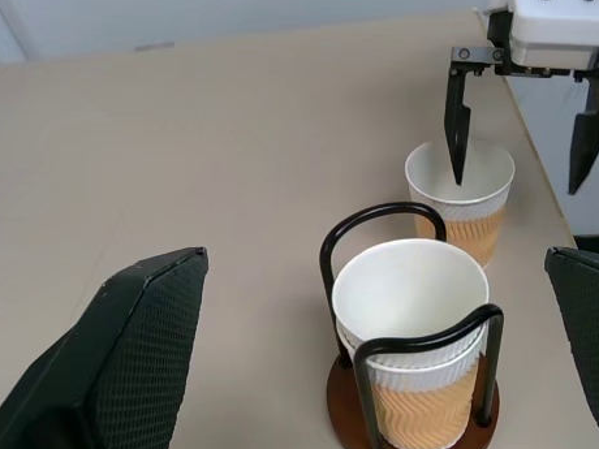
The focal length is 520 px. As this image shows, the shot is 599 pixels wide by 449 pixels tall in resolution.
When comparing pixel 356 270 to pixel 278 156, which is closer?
pixel 356 270

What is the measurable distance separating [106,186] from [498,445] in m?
0.424

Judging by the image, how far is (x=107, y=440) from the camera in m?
0.064

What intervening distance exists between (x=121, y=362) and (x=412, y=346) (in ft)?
0.504

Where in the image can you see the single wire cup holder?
(414, 432)

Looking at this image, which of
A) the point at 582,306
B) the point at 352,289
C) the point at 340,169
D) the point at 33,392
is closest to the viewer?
the point at 33,392

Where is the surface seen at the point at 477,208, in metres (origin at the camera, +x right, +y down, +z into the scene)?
(0.110, -0.010, 0.314)

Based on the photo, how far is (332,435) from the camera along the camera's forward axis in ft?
1.001

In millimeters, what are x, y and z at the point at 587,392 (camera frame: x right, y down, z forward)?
(50, 29, 87)

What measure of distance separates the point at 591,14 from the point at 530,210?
0.641ft

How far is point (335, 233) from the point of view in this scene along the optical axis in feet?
0.866

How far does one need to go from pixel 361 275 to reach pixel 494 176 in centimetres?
14.2

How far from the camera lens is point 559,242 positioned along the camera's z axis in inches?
14.82

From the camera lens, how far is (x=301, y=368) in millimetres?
339

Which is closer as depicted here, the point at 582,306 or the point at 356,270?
the point at 582,306

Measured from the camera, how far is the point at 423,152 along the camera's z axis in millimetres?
355

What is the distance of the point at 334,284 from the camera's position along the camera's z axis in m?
0.273

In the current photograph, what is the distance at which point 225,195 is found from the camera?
481 millimetres
